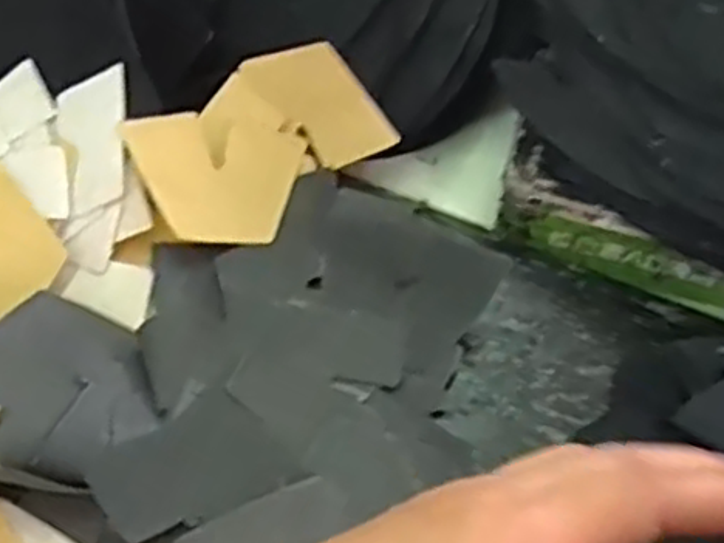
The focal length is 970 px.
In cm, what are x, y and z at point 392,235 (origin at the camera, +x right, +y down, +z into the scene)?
(1.3, -1.5, 40.7)

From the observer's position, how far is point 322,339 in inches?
15.03

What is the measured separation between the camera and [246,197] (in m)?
0.414

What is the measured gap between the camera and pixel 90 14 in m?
0.409

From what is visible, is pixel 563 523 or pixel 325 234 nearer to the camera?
pixel 563 523

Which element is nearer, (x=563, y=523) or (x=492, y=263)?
(x=563, y=523)

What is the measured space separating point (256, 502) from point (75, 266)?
4.96 inches

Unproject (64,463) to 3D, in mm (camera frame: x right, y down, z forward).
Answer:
(-102, 66, 328)

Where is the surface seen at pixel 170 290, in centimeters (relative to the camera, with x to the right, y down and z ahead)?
(-7.8, 0.8, 38.9)

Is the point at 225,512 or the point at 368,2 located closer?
the point at 225,512

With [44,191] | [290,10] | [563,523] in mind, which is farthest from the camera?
[290,10]

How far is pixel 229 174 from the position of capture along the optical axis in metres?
0.416

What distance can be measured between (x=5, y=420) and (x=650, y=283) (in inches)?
10.92

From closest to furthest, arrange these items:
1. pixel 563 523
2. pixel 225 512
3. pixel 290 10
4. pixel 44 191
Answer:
pixel 563 523 < pixel 225 512 < pixel 44 191 < pixel 290 10

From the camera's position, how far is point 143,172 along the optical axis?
1.320 ft

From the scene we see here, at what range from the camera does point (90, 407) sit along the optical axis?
340 millimetres

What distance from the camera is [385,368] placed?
37.6 cm

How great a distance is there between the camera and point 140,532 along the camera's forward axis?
12.92 inches

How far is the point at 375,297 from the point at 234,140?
0.318 feet

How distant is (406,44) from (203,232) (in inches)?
5.01

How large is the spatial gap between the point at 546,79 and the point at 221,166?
0.145 metres

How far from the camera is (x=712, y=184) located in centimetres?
38.6

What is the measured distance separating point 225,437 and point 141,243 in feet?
0.320
